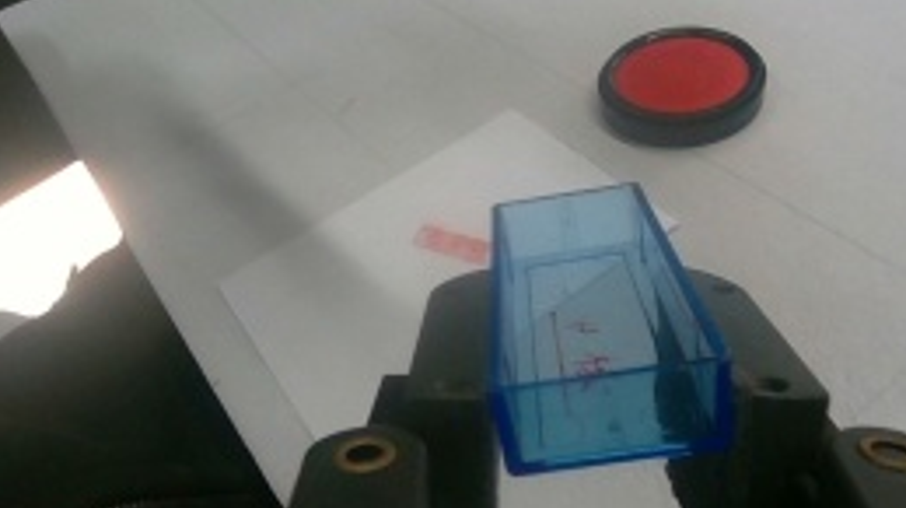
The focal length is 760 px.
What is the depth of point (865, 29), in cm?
33.7
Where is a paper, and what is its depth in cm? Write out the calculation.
Position in the image: (327, 299)
Edge pixels: (272, 365), (590, 162)
Size in the image = sqrt((590 - 272)^2 + (365 - 162)^2) = 377 px
Actual size ≈ 14.7 cm
Depth = focal length * actual size / size in the image = 760 * 14.7 / 377 = 29.6 cm
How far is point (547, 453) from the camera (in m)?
0.079
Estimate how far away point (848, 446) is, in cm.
7.1
